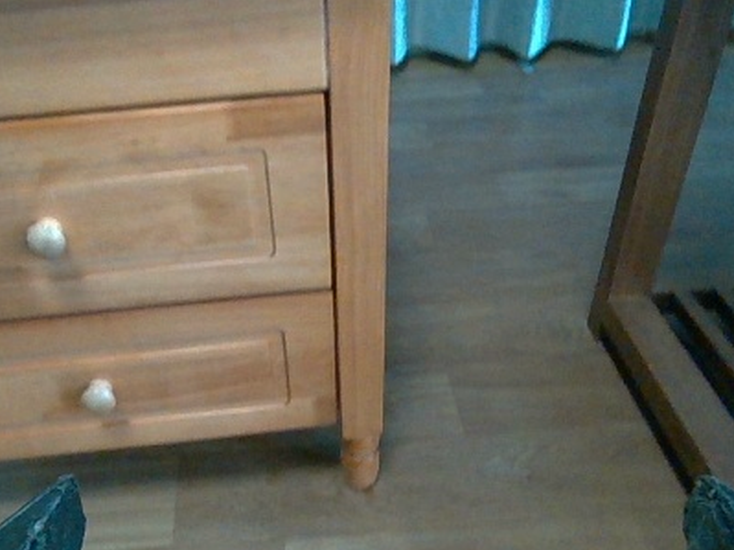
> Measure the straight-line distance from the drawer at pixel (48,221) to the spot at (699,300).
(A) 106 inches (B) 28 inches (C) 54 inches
(B) 28 inches
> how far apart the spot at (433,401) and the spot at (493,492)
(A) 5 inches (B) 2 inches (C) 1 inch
(A) 5 inches
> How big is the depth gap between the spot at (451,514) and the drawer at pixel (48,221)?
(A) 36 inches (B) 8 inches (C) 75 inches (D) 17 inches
(B) 8 inches
